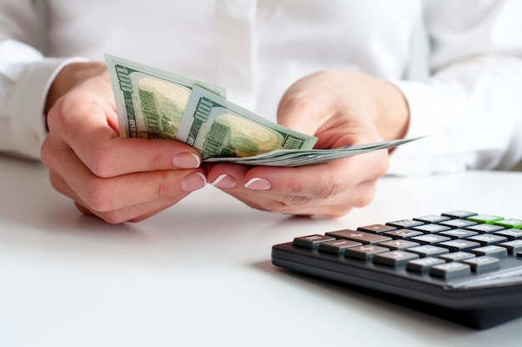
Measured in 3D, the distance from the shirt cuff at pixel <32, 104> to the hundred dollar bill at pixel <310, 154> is 320 mm.
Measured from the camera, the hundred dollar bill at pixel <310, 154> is 479 mm away.
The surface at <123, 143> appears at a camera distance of 506 mm.
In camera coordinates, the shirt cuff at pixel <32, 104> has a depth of 716 mm.
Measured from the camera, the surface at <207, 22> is 788 mm away.
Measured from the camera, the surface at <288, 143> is 499 mm away.
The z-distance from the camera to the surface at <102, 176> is 516 mm.
